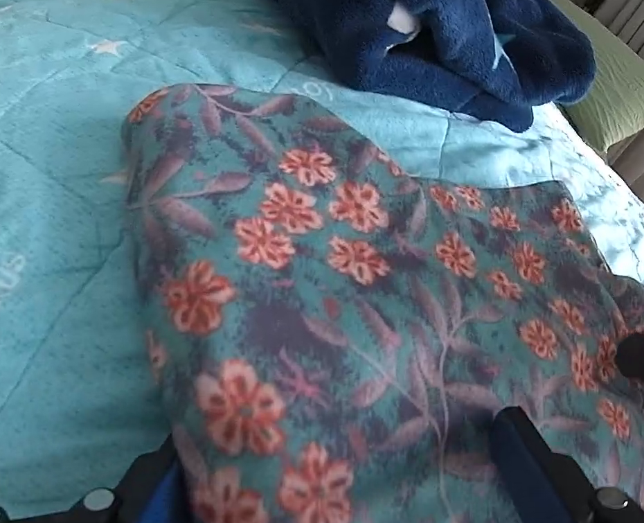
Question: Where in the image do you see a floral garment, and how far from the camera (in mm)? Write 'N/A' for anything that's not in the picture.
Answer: (346, 351), 107 millimetres

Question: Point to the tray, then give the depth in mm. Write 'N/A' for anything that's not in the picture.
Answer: N/A

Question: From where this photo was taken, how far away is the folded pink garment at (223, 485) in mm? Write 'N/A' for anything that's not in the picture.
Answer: N/A

